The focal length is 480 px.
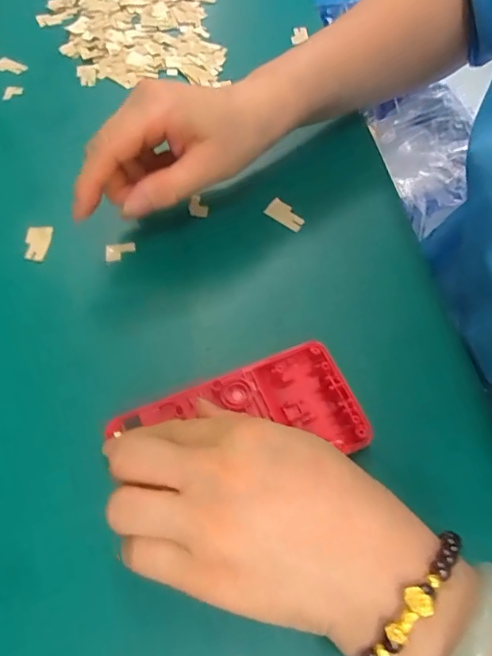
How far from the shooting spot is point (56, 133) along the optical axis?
1.224ft

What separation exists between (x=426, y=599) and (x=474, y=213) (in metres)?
0.193

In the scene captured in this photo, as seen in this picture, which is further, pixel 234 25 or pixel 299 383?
pixel 234 25

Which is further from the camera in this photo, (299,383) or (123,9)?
(123,9)

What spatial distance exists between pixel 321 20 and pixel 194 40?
415mm

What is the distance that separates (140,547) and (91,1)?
19.23 inches

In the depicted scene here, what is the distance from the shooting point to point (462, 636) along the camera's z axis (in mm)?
152

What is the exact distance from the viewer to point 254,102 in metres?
0.278

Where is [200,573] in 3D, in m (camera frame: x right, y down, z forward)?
(-0.016, 0.088, 0.173)

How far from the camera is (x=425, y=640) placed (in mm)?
158

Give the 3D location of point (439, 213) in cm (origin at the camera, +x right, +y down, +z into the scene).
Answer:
(21.7, -12.9, 54.2)

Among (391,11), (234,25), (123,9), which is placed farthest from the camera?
(234,25)

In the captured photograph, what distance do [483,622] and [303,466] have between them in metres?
0.074

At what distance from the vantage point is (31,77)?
0.399m

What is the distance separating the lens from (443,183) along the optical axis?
0.554 m

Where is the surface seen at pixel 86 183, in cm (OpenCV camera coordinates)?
(-8.5, -7.6, 25.6)

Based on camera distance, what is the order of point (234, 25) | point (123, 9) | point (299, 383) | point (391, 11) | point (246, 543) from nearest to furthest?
point (246, 543)
point (299, 383)
point (391, 11)
point (123, 9)
point (234, 25)

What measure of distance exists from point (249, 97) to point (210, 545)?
0.235 meters

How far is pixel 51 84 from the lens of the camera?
39.7 centimetres

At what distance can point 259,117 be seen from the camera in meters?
0.280

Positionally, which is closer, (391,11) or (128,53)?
(391,11)

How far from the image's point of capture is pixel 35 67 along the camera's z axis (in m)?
0.405

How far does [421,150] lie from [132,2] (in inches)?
14.89
